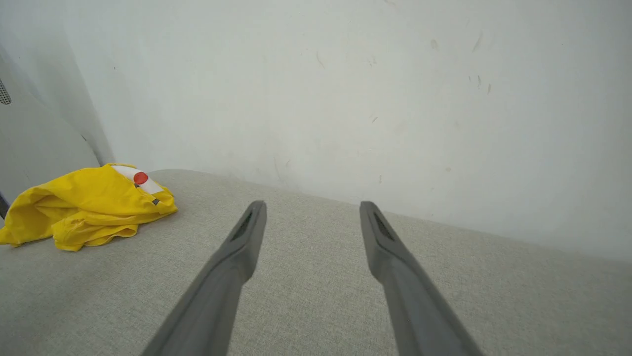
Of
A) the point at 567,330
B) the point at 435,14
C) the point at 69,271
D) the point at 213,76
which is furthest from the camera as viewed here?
the point at 213,76

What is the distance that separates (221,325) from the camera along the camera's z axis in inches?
2.49

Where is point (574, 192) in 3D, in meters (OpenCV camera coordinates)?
(0.457, 0.029, 0.407)

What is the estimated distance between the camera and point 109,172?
1.167 feet

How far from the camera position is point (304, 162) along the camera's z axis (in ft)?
1.950

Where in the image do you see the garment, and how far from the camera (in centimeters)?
[89, 207], 33.0 centimeters

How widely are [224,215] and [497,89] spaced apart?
48.2 cm

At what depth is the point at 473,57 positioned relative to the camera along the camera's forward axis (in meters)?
0.381

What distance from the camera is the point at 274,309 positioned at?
232mm

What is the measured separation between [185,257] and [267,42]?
430 mm

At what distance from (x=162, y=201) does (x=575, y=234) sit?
2.369 feet

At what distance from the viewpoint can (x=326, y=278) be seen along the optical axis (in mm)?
268

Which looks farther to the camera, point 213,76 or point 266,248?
point 213,76

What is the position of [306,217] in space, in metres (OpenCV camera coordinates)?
(-0.013, 0.065, 0.383)

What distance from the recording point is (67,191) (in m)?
0.328

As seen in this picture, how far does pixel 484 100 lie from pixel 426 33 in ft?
0.482

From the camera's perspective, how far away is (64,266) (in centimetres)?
28.4

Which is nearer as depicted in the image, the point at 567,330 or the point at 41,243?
the point at 567,330
